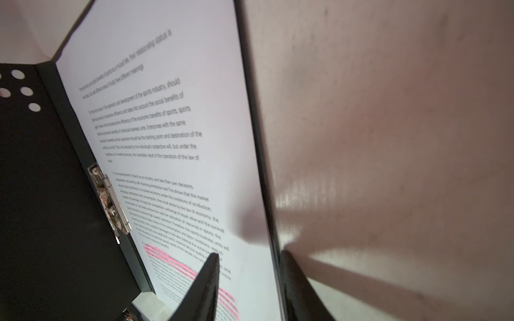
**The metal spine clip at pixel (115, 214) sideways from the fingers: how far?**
left by 16.1 cm

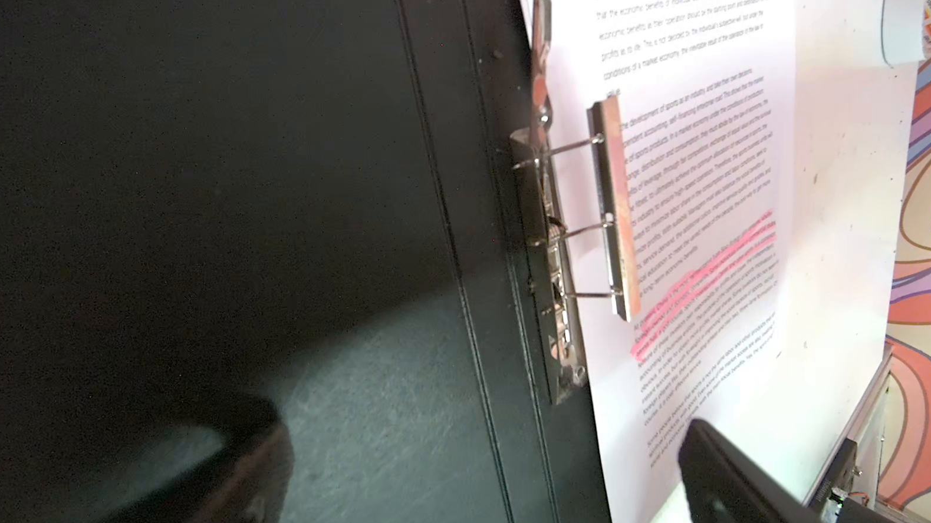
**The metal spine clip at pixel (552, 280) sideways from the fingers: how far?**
right by 2.9 cm

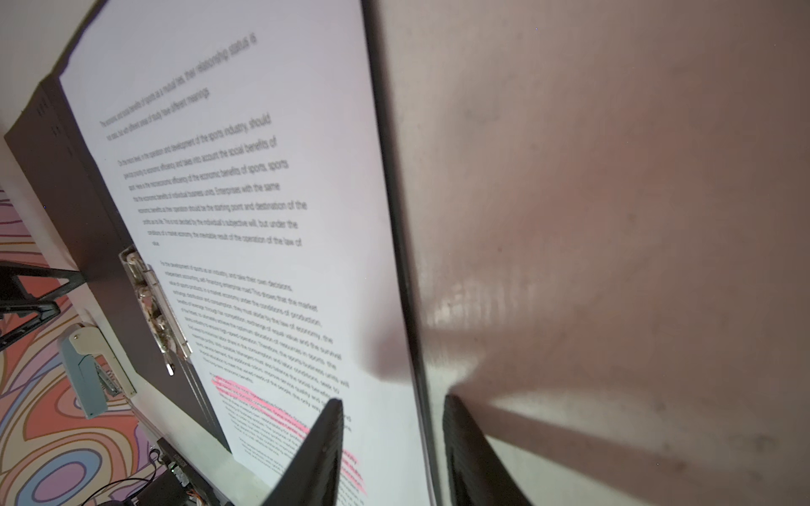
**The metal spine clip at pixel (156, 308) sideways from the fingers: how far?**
left by 17.3 cm

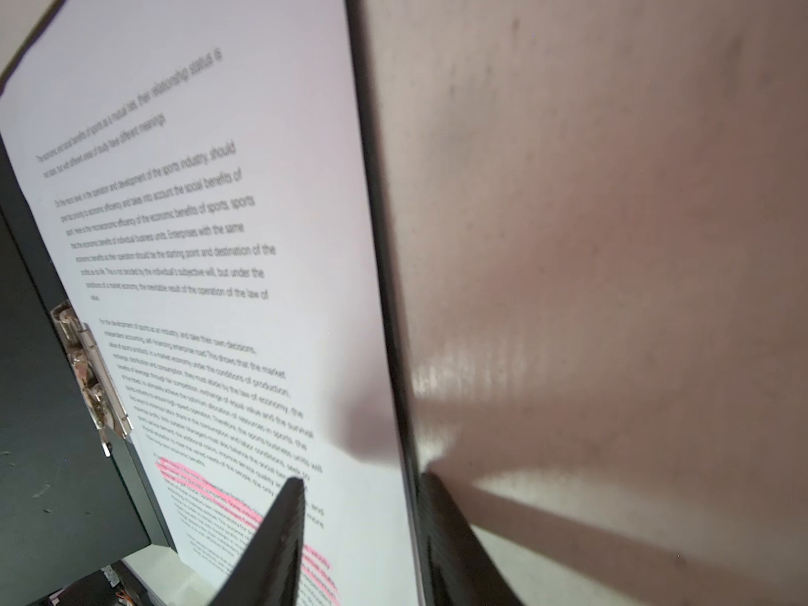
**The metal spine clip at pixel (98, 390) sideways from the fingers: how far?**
left by 16.4 cm

